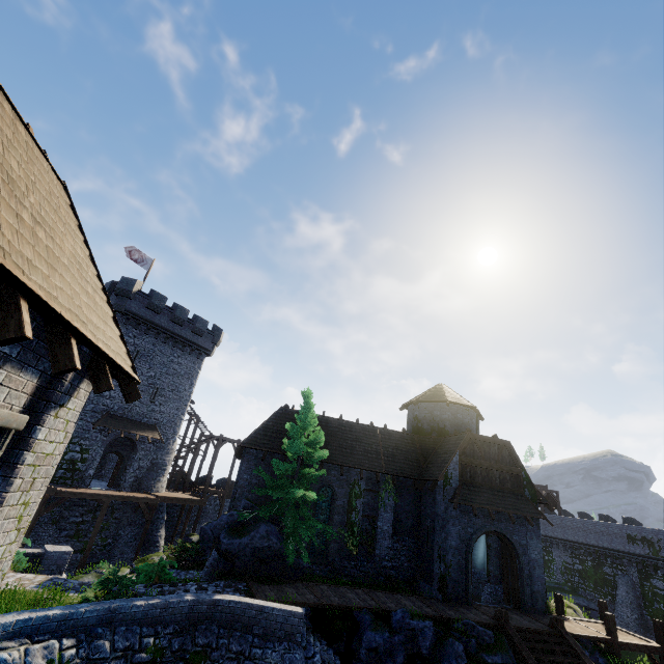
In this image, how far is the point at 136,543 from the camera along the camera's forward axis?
1093 inches

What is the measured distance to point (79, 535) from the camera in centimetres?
2472

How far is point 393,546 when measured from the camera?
20484 millimetres

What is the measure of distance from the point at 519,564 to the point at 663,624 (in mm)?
6732

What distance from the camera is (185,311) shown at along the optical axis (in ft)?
111

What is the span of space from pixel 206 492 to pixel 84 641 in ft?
105

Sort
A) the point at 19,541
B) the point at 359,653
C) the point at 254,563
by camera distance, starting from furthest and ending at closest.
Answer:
1. the point at 254,563
2. the point at 359,653
3. the point at 19,541

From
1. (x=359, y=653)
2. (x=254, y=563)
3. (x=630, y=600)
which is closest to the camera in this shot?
(x=359, y=653)

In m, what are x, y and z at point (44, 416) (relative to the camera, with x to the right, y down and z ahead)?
(-4.50, 1.32, 5.19)

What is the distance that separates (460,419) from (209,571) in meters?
18.8

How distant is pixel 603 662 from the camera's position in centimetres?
1537

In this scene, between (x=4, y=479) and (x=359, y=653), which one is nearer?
(x=4, y=479)

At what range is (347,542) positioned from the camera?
19.9m

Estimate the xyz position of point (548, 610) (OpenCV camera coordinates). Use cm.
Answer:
(1328, 1710, 2038)

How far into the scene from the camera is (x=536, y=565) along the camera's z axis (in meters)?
19.2

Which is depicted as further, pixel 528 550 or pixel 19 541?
pixel 528 550

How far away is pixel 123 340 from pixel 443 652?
1631cm

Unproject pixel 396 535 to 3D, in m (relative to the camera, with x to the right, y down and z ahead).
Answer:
(4.09, 12.85, 20.92)

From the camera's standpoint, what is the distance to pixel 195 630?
404 inches

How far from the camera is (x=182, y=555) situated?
2130cm

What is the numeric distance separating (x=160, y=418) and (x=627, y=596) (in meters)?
49.5

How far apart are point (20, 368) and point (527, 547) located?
2488cm

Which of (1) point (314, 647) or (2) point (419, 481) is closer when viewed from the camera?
(1) point (314, 647)
